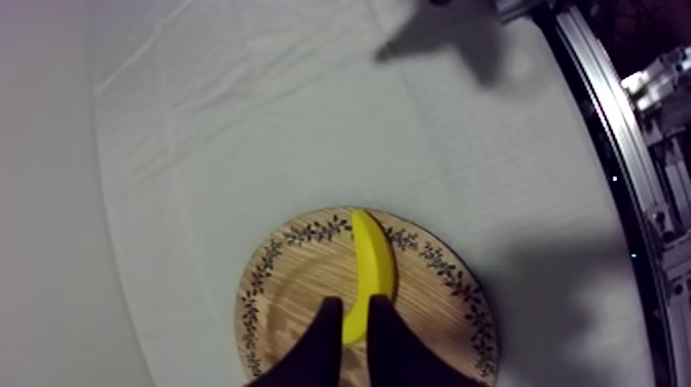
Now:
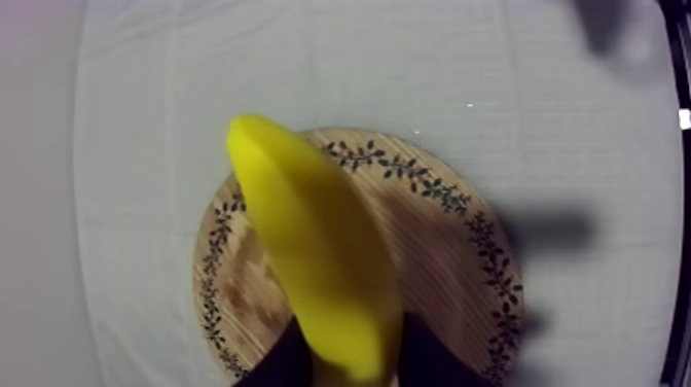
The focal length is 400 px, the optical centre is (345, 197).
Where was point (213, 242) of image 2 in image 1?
[247, 323]
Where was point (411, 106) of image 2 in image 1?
[358, 180]
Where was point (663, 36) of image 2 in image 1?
[541, 44]
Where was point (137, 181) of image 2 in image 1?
[180, 290]
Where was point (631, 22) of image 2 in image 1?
[509, 45]
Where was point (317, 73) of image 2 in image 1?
[287, 175]
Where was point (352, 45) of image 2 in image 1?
[305, 147]
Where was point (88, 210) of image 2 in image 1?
[146, 321]
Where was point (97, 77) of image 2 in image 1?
[128, 214]
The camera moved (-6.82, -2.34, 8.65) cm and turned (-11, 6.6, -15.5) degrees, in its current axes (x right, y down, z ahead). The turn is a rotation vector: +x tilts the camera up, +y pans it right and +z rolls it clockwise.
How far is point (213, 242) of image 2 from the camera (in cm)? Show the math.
Match in image 1: (247, 323)
Lens distortion: too large to triangulate
Depth by eye: about 36.3 cm
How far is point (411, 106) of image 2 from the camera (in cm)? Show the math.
Match in image 1: (358, 180)
Lens distortion: small
With the camera's turn undone = (358, 180) rotated by (11, -6.6, 15.5) degrees = (327, 100)
Disparity in x = 327 - 411 = -84 px
Pixels from centre = 327 - 345 = -18 px
Depth = (focal length * move right - pixels from centre * move ahead) / disparity = (400 * (-6.82) - (-18) * 8.65) / (-84) = (-2728 - (-155.7)) / (-84) = -2572.3 / (-84) = 30.6 cm
